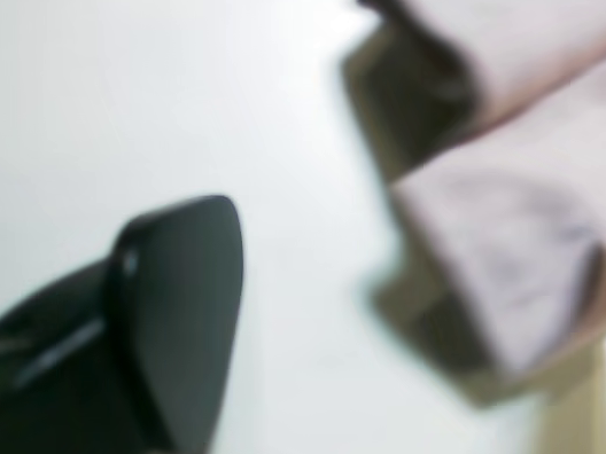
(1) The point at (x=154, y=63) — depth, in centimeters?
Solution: Approximately 14.0 centimeters
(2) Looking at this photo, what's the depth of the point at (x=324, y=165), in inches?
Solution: Approximately 5.3 inches
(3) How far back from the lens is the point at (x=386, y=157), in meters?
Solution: Approximately 0.134 meters
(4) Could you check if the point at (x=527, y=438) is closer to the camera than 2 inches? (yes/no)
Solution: No
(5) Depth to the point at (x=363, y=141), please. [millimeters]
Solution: Approximately 135 millimeters
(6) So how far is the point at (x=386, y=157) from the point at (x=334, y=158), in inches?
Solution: Approximately 0.4 inches
